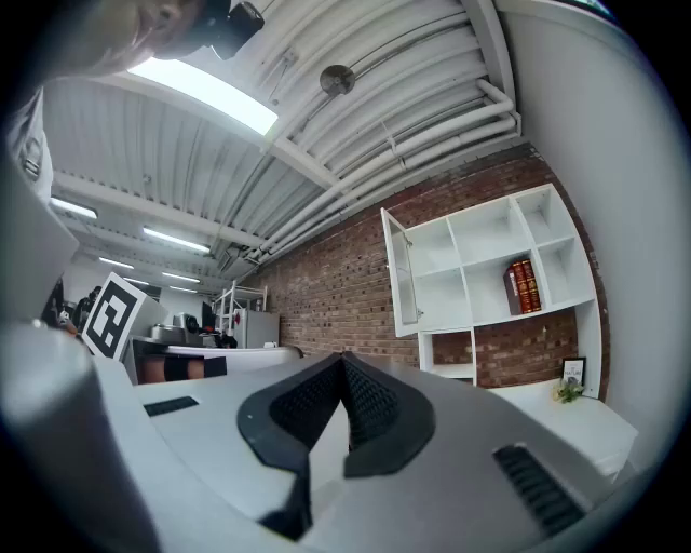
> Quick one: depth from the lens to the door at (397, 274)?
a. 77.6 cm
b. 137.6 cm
a. 77.6 cm
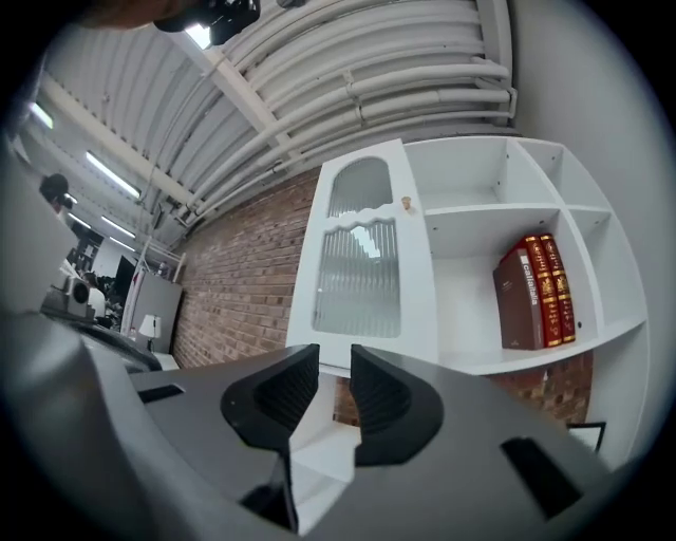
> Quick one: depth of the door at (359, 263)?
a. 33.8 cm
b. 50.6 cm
a. 33.8 cm
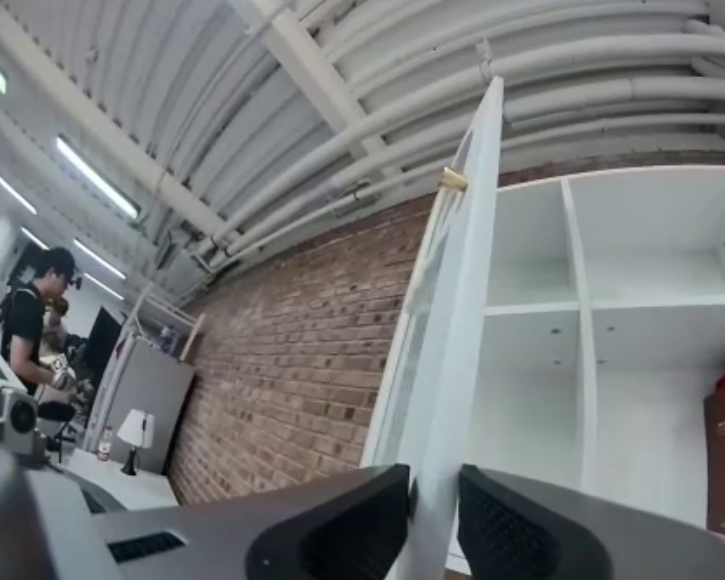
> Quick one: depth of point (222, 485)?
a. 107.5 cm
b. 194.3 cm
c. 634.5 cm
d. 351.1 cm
a. 107.5 cm
